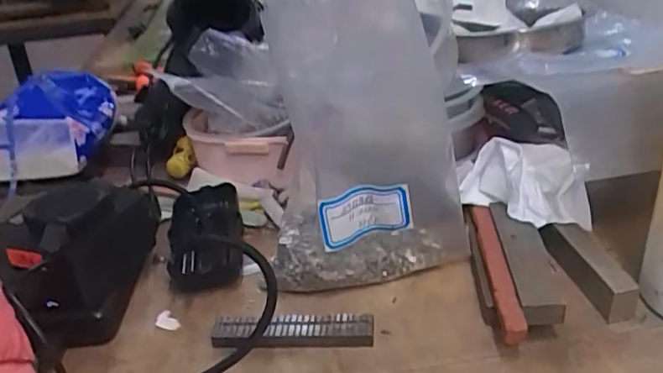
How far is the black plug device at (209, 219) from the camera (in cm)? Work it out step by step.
Opposite edges: (205, 185), (205, 291)
True size: about 7.9 cm
Size in the image = 291 - 185 = 106 px
Focal length: about 580 px
Depth = focal length * true size / size in the image = 580 * 7.9 / 106 = 43.2 cm
